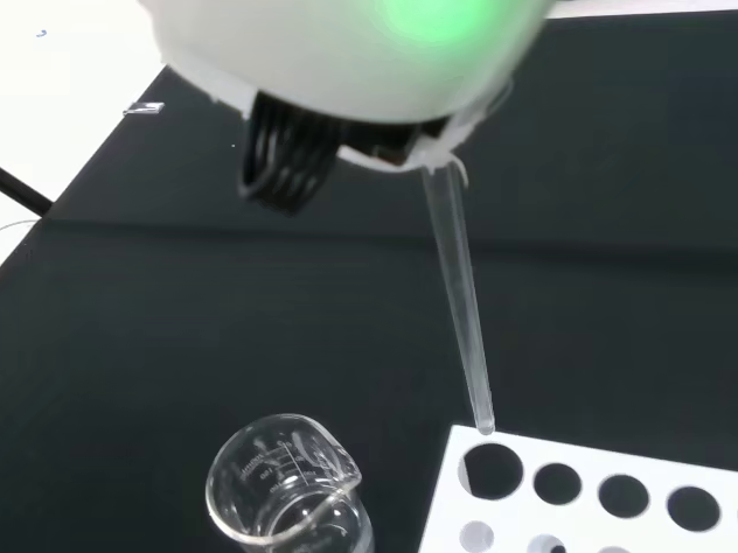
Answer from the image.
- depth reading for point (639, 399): 44.7 centimetres
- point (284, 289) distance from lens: 57.6 centimetres
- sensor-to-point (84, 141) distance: 81.0 centimetres
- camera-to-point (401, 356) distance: 50.7 centimetres
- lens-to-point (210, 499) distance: 34.9 centimetres
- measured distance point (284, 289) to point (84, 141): 38.0 centimetres
